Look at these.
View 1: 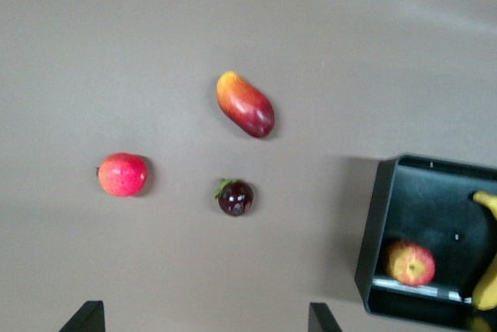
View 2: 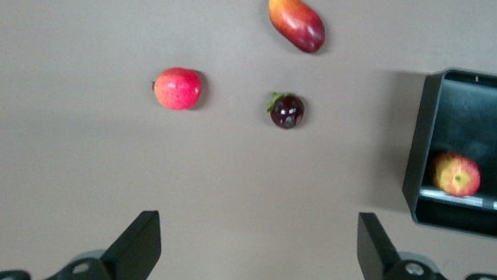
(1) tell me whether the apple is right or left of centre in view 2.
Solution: right
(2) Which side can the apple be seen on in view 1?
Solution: right
